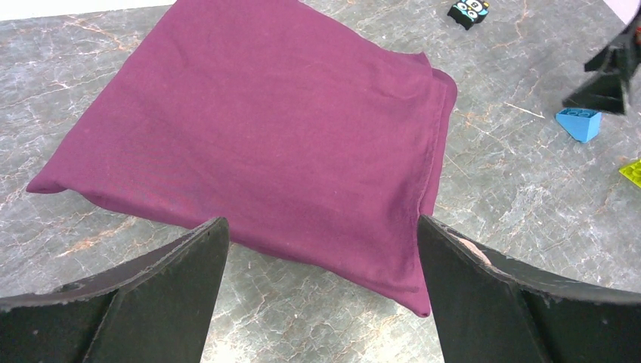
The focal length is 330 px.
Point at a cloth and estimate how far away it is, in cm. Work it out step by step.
Location: (265, 124)
Edges: (113, 80), (437, 183)
Size in pixels = √((437 − 113)² + (183 − 80)²) = 340 px
True size ≈ 35.1 cm
Depth = focal length × true size / size in pixels = 330 × 35.1 / 340 = 34.1 cm
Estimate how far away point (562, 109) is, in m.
0.529
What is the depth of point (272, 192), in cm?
31.1
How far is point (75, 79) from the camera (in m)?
0.404
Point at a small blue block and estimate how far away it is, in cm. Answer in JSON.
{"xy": [580, 120], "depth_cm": 49.0}
